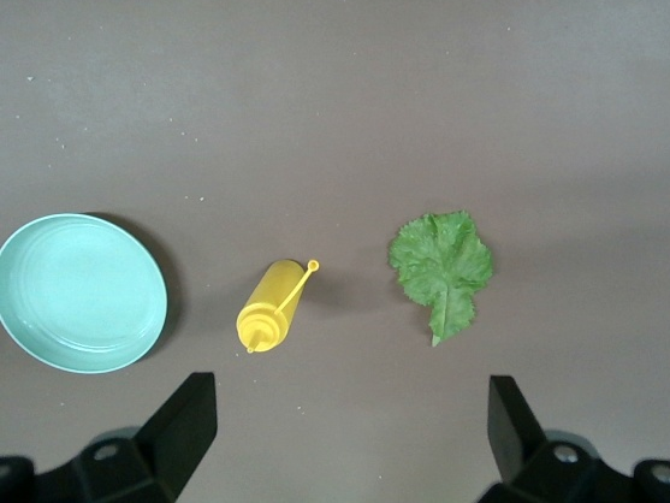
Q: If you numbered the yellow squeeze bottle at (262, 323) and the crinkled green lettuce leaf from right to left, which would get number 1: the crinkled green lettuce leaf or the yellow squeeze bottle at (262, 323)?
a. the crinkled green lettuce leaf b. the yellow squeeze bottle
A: a
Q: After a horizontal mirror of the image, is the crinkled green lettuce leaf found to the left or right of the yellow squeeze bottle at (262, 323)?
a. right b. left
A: b
